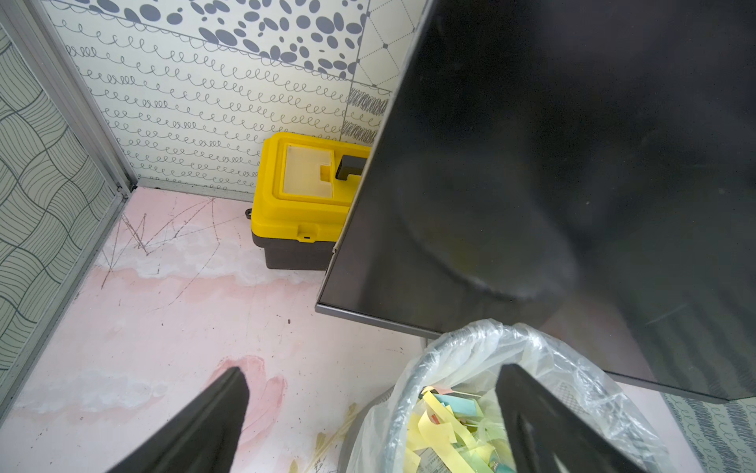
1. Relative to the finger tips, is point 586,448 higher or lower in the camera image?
Lower.
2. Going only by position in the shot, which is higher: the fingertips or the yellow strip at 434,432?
The fingertips.
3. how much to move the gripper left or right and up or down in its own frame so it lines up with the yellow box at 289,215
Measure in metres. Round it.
Left 0.11 m, down 0.06 m.
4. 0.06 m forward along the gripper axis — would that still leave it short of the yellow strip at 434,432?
Yes.
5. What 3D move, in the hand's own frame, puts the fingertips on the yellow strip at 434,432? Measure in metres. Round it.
Right 0.07 m, down 0.25 m, forward 0.11 m.
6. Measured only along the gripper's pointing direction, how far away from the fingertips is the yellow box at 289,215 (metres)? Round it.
0.27 m.
